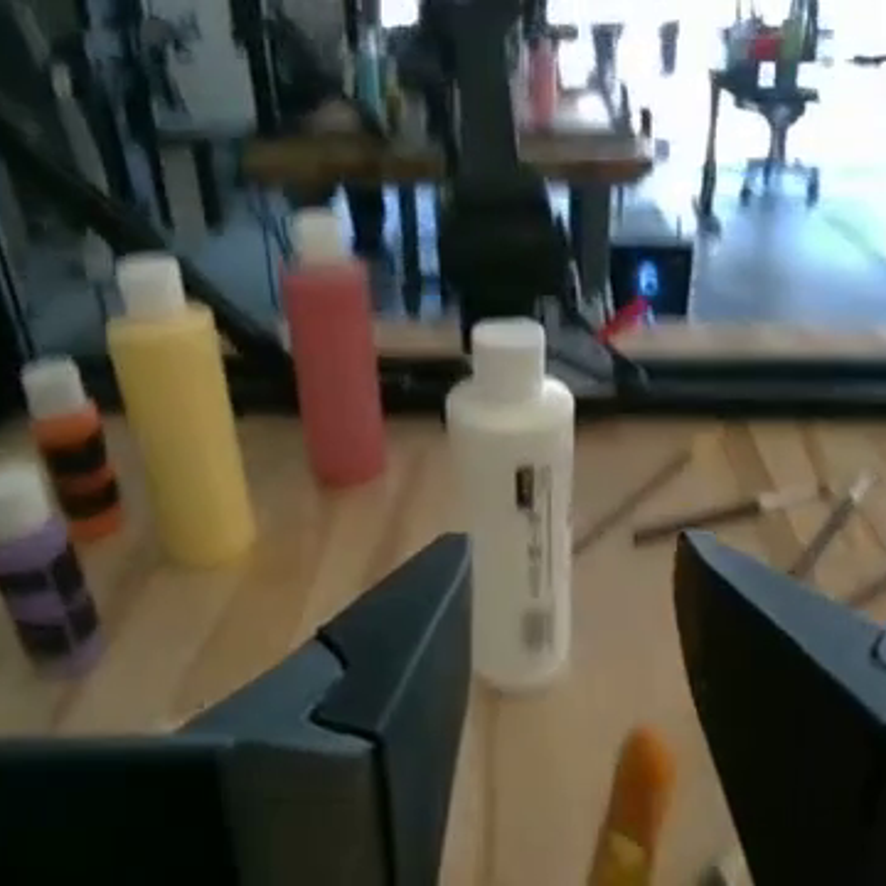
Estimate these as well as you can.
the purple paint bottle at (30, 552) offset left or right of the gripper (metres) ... left 0.214
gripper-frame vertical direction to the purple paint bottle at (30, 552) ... down
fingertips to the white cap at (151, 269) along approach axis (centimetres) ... 28.1
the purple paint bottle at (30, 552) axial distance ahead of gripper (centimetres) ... 19.9
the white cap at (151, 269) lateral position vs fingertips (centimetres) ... left 18.1
